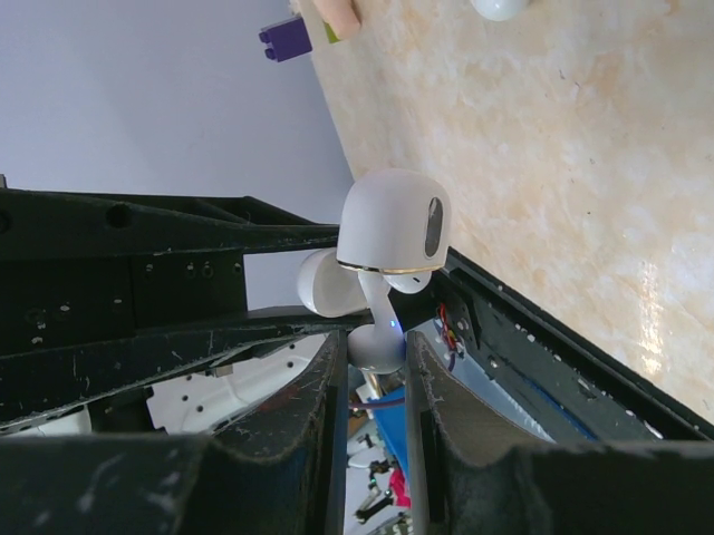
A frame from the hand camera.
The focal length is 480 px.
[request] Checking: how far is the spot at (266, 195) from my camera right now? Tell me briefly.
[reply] 804 millimetres or so.
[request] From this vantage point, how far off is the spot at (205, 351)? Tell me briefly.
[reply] The spot at (205, 351) sits about 165 millimetres away.
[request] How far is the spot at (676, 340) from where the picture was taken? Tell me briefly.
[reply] Approximately 237 millimetres.
